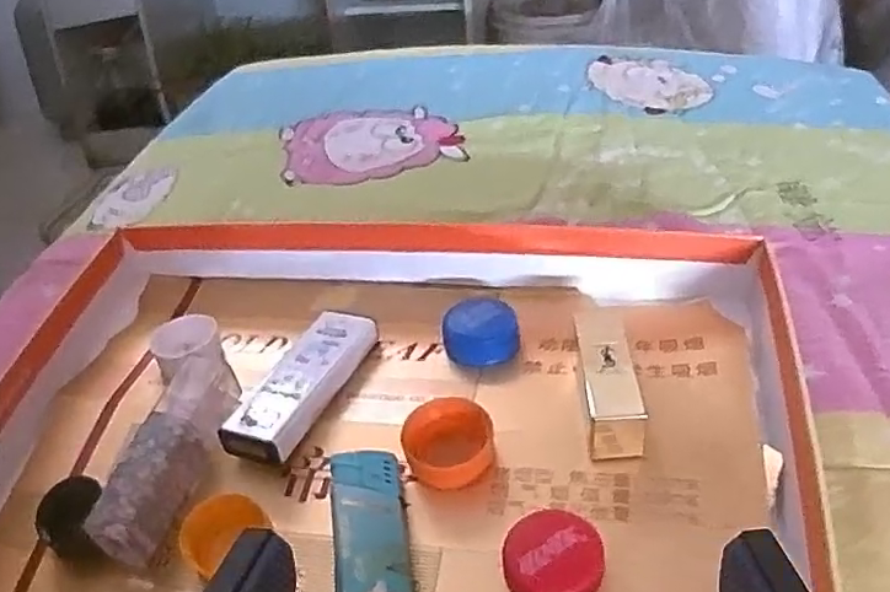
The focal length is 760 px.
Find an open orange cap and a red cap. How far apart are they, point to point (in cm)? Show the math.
Open orange cap: at (449, 441), depth ~ 25.0 cm
Red cap: at (553, 560), depth ~ 20.7 cm
Difference in the image plane ~ 4.3 cm
Depth difference = 25.0 - 20.7 = 4.3 cm
Total distance = sqrt(difference in the image plane**2 + depth difference**2) = sqrt(4.3**2 + 4.3**2) = 6.1 cm
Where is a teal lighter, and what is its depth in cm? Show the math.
Location: (378, 588)
Edge pixels: (333, 578), (412, 572)
Apparent size = sqrt((412 - 333)**2 + (578 - 572)**2) = 79 px
Physical size ~ 2.3 cm
Distance from the camera = focal length * physical size / apparent size = 760 * 2.3 / 79 = 22.1 cm
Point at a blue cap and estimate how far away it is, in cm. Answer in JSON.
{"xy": [482, 333], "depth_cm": 28.6}
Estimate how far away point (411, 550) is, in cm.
22.6
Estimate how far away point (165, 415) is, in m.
0.244
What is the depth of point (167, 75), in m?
1.741
